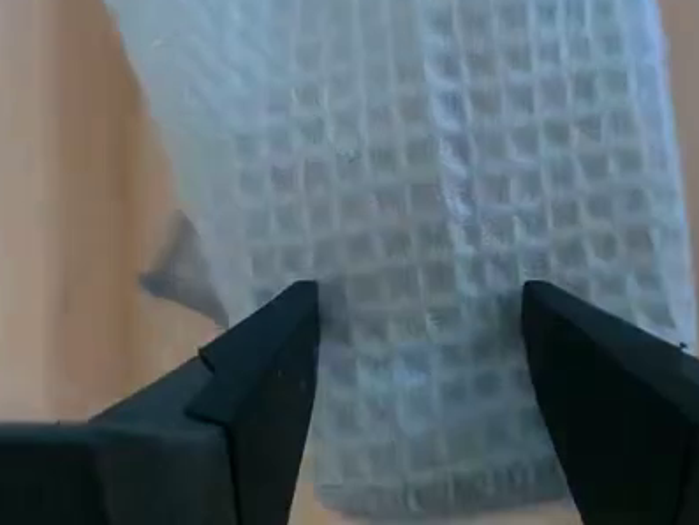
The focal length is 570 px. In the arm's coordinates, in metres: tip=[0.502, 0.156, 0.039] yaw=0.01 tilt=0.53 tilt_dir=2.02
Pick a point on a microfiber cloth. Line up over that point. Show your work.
Microfiber cloth: at (421, 155)
Going straight down, the gripper lands at: (426, 311)
Gap right in the image ≈ 0.000 m
Gap up in the image ≈ 0.029 m
Image right, in the arm's axes = (cos(yaw), sin(yaw)) = (cos(0.01), sin(0.01)) = (1.000, 0.010)
Image up, in the arm's axes = (-sin(yaw), cos(yaw)) = (-0.010, 1.000)
Move = gap right × image right + gap up × image up = 0.000 × (1.000, 0.010) + 0.029 × (-0.010, 1.000) = (0.000, 0.029) m
Target = tip + move = (0.502, 0.156) + (0.000, 0.029) = (0.502, 0.185) m
Distance to move = √(0.000² + 0.029²) = 0.029 m
Lined up to begin with (within 0.02 m)? 0.029 ≥ 0.02, so no
